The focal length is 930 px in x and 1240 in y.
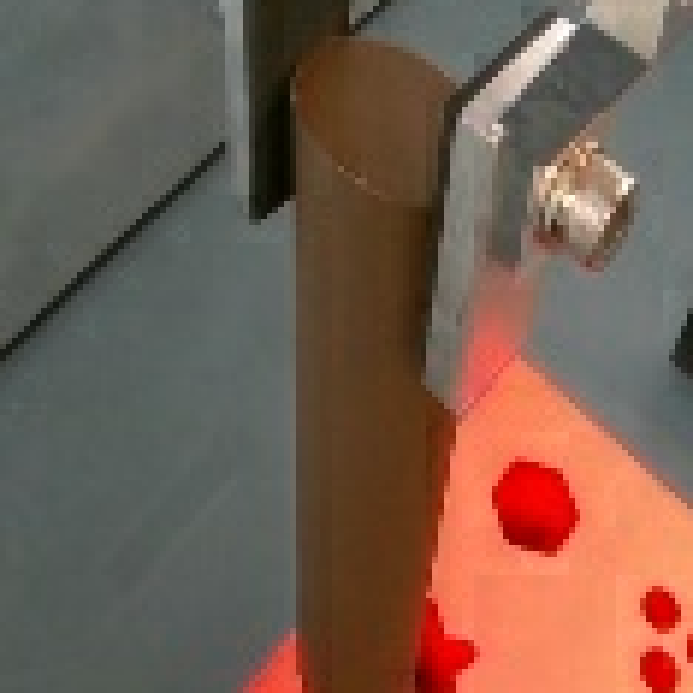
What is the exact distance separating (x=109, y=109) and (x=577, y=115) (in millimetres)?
406

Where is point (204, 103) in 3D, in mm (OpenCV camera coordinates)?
(-79, -101, 522)

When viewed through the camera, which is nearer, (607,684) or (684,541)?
(607,684)

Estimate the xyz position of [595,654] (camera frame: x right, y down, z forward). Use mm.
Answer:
(93, 87, 346)

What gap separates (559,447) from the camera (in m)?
0.391

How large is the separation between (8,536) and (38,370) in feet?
0.235

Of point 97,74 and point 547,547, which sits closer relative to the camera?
point 547,547

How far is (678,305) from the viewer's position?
0.499 m

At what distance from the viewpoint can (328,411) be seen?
17.2cm

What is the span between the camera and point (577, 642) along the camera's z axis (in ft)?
1.144

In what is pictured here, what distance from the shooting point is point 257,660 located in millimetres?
391

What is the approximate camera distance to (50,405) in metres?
0.448

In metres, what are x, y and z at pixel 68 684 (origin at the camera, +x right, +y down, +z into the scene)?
(-0.118, 0.107, 0.381)

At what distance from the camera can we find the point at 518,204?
122 mm

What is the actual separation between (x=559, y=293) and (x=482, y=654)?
198 millimetres

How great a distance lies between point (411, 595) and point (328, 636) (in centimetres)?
2.4

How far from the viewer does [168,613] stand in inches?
15.73

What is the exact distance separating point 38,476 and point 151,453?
5.3 cm

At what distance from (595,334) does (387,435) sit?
33.9cm

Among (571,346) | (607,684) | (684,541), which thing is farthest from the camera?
(571,346)

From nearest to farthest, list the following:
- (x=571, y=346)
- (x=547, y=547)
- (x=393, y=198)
(x=393, y=198) → (x=547, y=547) → (x=571, y=346)

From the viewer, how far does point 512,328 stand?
14.4cm
